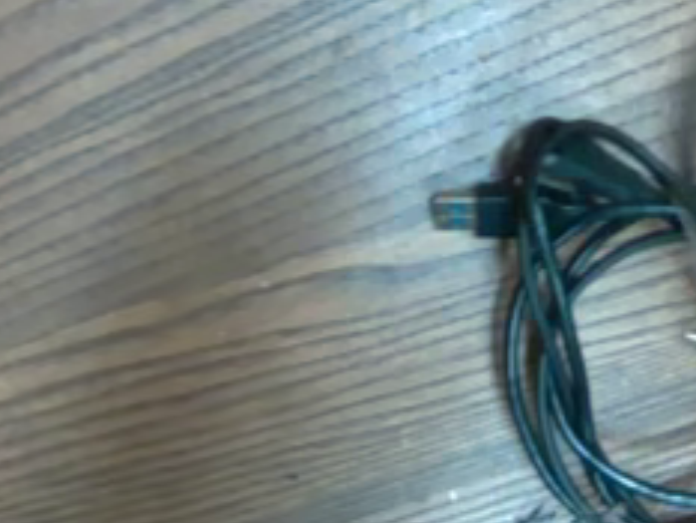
> is the camera less than 9 in away from point <374, 419>
Yes or no?
No.
> distance from camera to point <362, 470>, in inches? Just the number.
11.9
> How far is it from point <300, 165> over to point <374, 419>, in inches? Just the number.
3.2
> Is point <473, 395> in excess of 21 in from the lens? Yes or no?
No.
